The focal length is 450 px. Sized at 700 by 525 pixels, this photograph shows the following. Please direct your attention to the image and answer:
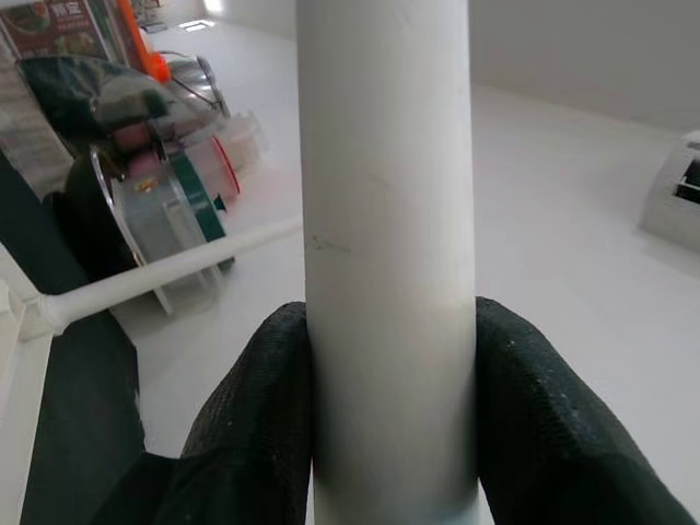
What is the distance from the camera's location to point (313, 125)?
0.242 feet

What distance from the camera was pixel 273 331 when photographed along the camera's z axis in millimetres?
77

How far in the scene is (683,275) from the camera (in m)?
0.817

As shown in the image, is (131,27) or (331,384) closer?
(331,384)

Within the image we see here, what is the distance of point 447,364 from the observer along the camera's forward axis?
73 millimetres

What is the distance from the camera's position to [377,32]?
66 millimetres

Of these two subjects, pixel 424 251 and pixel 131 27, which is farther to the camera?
pixel 131 27

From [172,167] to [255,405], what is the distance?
1.022 metres

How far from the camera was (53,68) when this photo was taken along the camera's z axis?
0.987 meters

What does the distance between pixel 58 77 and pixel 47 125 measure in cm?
11.3

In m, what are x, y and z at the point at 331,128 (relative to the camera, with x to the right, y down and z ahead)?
(-0.003, -0.021, 0.072)

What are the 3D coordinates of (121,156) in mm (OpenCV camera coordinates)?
(-550, -245, 1062)

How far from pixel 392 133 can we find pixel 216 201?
106.2cm

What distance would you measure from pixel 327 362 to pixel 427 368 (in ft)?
0.055

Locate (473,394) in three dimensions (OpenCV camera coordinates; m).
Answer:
(0.020, 0.023, 0.075)

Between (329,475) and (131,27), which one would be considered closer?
(329,475)

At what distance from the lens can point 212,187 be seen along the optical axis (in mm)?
1099

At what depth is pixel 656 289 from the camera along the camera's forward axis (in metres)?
0.808

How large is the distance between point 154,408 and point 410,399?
885 millimetres

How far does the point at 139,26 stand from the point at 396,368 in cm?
126.0

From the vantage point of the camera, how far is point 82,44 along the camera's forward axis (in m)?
1.015
